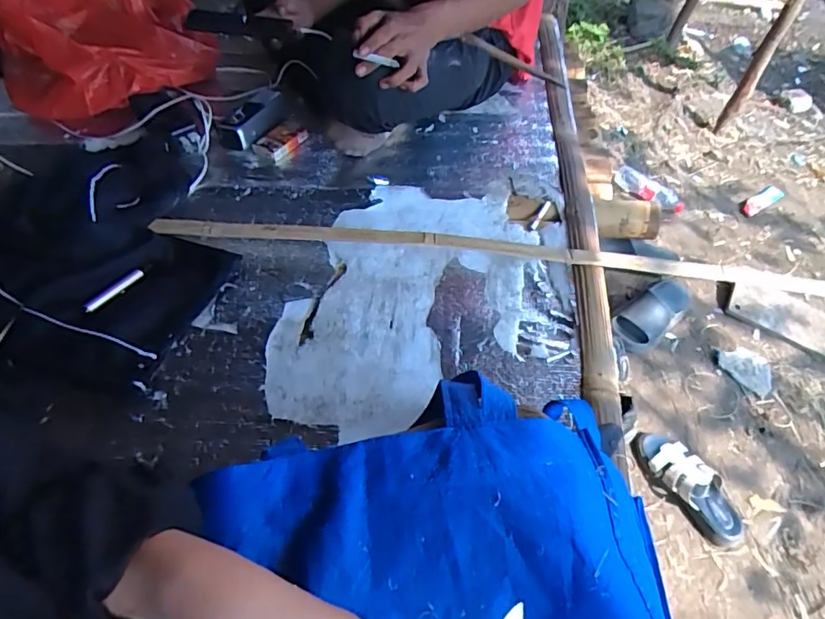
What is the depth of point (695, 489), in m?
1.046
